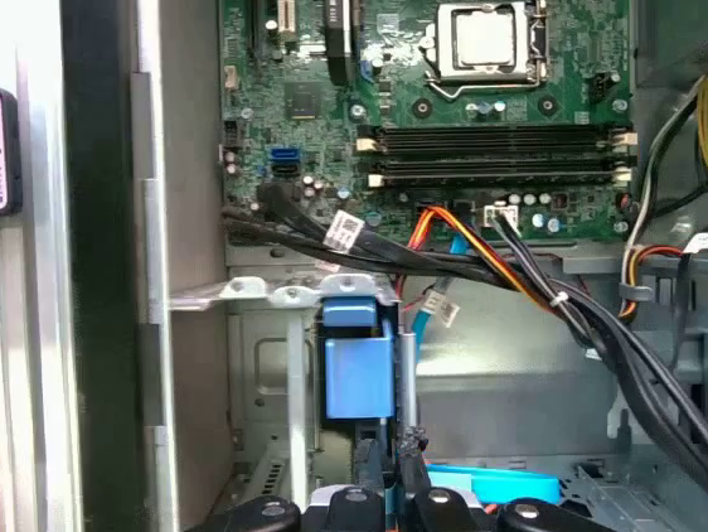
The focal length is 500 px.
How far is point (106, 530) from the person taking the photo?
0.488ft

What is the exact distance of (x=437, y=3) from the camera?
0.974 feet

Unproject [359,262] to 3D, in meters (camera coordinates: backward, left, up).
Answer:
(-0.242, -0.003, 0.002)

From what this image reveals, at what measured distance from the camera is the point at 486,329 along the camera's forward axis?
1.056 ft

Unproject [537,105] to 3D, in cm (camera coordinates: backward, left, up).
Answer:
(-29.8, -11.0, 9.6)

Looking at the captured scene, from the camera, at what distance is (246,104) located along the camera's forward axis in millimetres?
300

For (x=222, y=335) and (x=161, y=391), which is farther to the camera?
(x=222, y=335)

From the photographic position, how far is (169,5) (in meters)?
0.219

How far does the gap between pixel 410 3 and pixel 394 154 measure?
0.305 feet

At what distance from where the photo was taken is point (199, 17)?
266mm

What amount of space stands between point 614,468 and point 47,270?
38.8cm

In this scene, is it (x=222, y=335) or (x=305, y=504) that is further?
(x=222, y=335)

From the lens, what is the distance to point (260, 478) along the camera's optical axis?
0.941 ft

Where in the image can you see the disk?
[494,478]

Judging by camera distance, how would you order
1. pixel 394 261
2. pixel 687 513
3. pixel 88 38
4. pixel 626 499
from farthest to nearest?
1. pixel 626 499
2. pixel 687 513
3. pixel 394 261
4. pixel 88 38

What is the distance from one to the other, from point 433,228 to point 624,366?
116mm

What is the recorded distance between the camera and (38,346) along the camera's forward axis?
0.324 meters

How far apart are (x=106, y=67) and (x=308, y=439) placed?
0.434 ft
